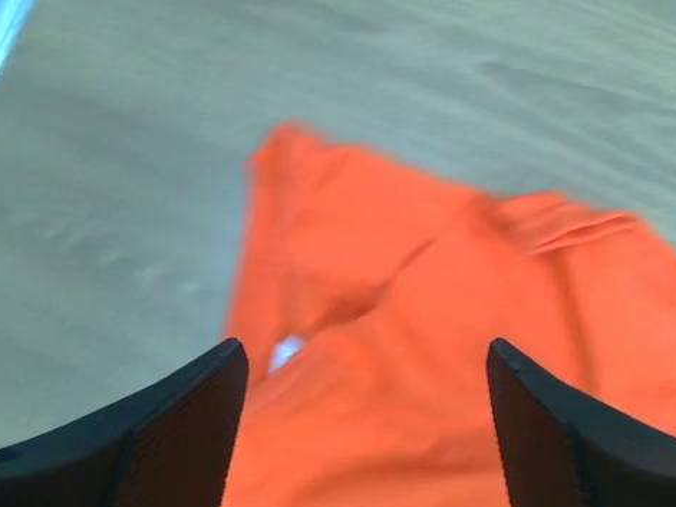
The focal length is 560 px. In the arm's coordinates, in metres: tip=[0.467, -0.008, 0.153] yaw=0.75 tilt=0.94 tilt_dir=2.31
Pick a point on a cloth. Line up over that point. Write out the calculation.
Cloth: at (385, 264)
Going straight down, the gripper lands at: (372, 336)
Offset right in the picture ≈ 0.007 m
Offset up in the picture ≈ 0.036 m
Picture right, in the arm's axes = (cos(yaw), sin(yaw)) = (cos(0.75), sin(0.75)) = (0.732, 0.682)
Picture up, in the arm's axes = (-sin(yaw), cos(yaw)) = (-0.682, 0.732)
Move = offset right × picture right + offset up × picture up = 0.007 × (0.732, 0.682) + 0.036 × (-0.682, 0.732) = (-0.019, 0.031) m
New position = tip + move = (0.467, -0.008) + (-0.019, 0.031) = (0.448, 0.023) m
Length of the move = √((-0.019)² + 0.031²) = 0.036 m
Already lined up (within 0.02 m)? 0.036 ≥ 0.02, so no
